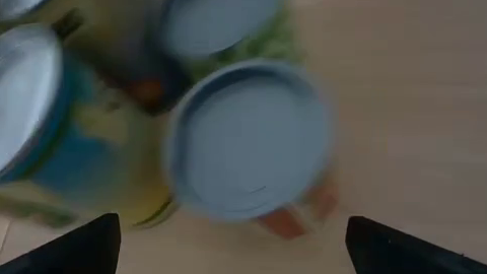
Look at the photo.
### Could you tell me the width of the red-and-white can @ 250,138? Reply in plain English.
Edge to edge, the red-and-white can @ 250,138 spans 2.5 in.

